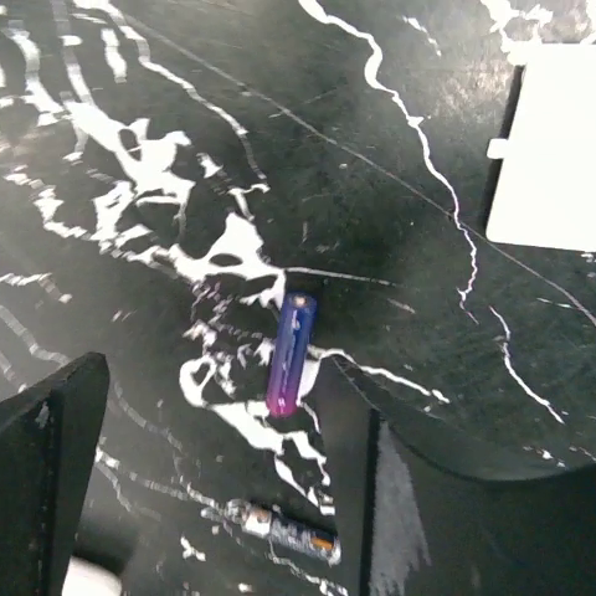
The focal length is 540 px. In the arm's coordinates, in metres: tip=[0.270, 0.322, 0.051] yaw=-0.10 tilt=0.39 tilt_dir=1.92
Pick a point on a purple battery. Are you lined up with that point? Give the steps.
Purple battery: pixel (297, 307)
Going straight down, the gripper lands at: (227, 314)
Gap right in the picture ≈ 0.022 m
Gap up in the picture ≈ 0.007 m
Picture right, in the arm's axes = (cos(yaw), sin(yaw)) = (cos(-0.10), sin(-0.10)) = (0.995, -0.100)
Picture up, in the arm's axes = (-sin(yaw), cos(yaw)) = (0.100, 0.995)
Move = gap right × picture right + gap up × picture up = 0.022 × (0.995, -0.100) + 0.007 × (0.100, 0.995) = (0.023, 0.005) m
New position = tip + move = (0.270, 0.322) + (0.023, 0.005) = (0.293, 0.327) m
Distance to move = √(0.023² + 0.005²) = 0.024 m
Lined up (within 0.02 m)? 0.024 ≥ 0.02, so no
